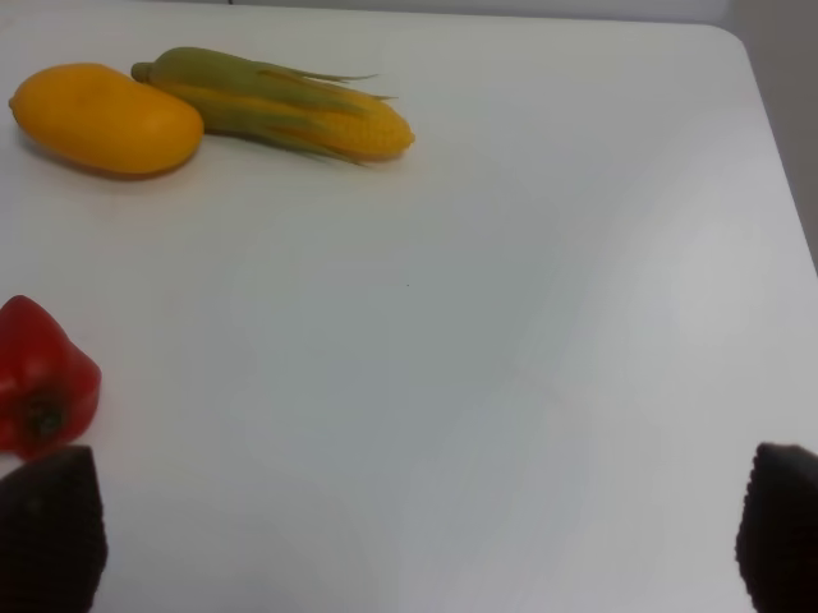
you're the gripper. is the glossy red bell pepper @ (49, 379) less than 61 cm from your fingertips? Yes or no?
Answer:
Yes.
